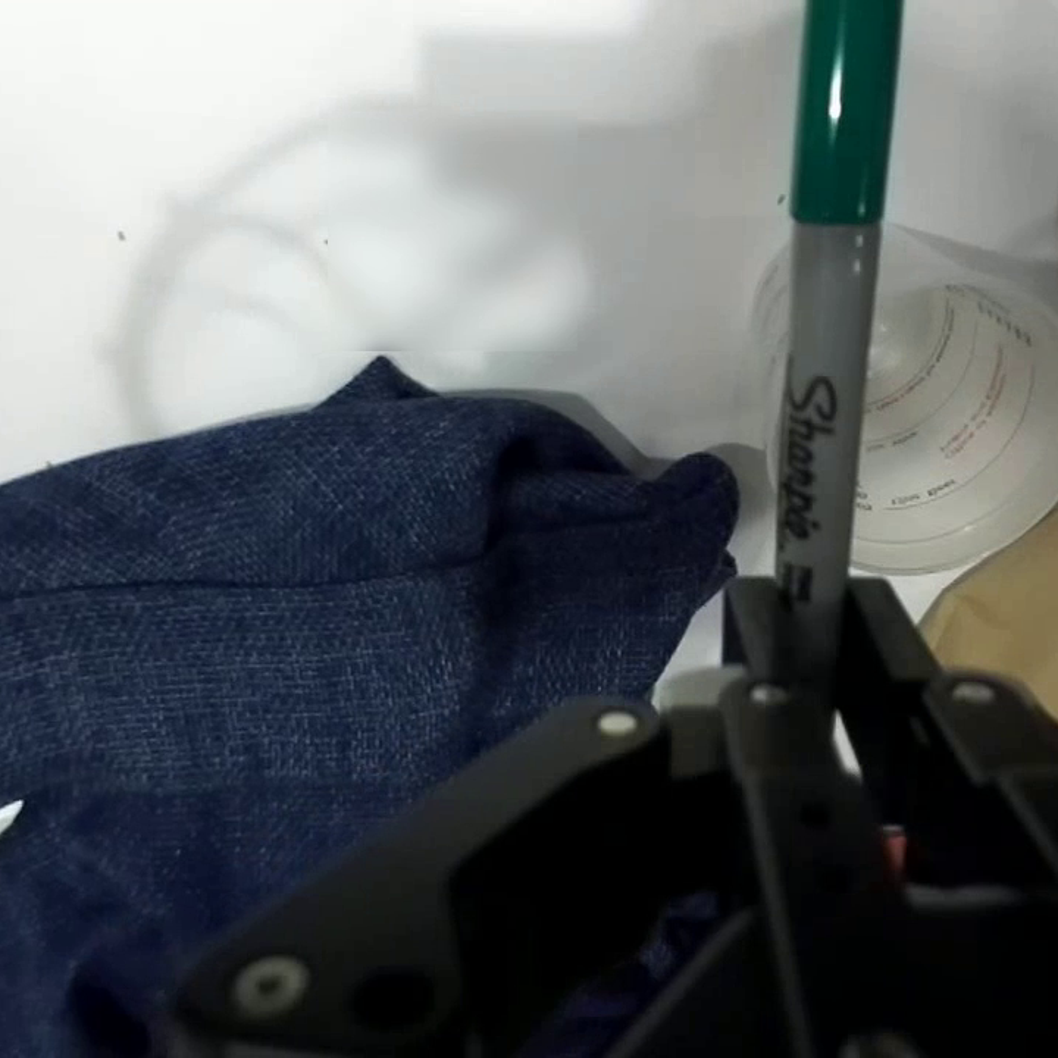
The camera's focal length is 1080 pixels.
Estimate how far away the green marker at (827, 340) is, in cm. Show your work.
True size ≈ 1.0 cm
Edge pixels: (791, 337), (867, 344)
Size in pixels = √((867 - 791)² + (344 - 337)²) = 76 px
Depth = focal length · true size / size in pixels = 1080 · 1.0 / 76 = 14.2 cm
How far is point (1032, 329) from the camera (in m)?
0.312
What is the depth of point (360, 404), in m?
0.382
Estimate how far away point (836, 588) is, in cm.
15.6
